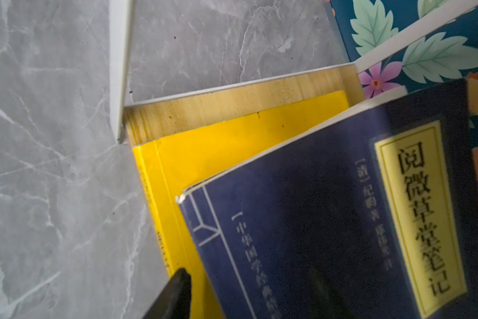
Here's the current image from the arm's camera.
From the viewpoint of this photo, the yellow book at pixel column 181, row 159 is 12 centimetres away.
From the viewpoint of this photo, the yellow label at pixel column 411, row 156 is 12 centimetres away.
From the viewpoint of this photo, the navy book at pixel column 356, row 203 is 11 centimetres away.
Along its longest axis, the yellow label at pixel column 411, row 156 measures 9 centimetres.
